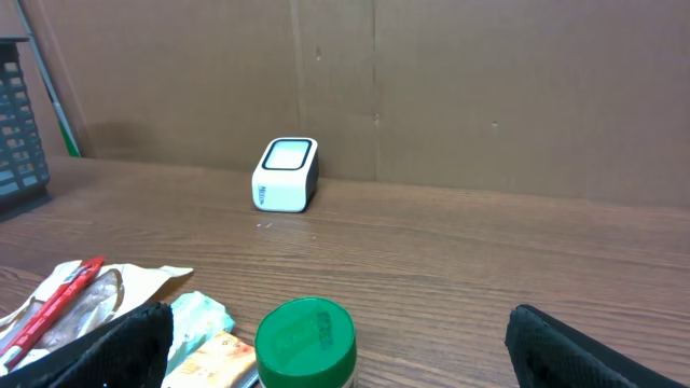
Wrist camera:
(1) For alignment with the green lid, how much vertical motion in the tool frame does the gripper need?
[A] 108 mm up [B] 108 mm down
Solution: B
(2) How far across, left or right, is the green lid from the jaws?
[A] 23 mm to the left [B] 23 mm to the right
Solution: A
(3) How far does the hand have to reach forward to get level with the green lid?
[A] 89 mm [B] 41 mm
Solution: A
